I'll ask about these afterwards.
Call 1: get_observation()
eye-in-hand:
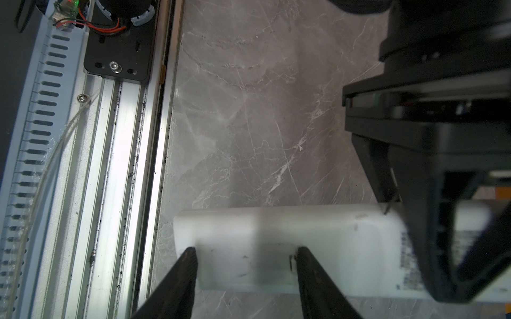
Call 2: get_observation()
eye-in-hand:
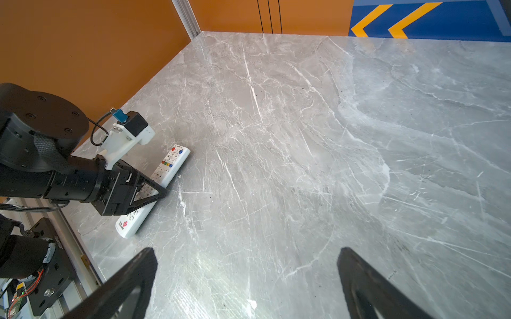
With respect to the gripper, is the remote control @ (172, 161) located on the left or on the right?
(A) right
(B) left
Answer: B
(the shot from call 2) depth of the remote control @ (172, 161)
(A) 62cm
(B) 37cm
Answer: B
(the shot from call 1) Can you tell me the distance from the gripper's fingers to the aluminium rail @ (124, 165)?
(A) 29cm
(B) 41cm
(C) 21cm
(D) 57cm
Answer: C
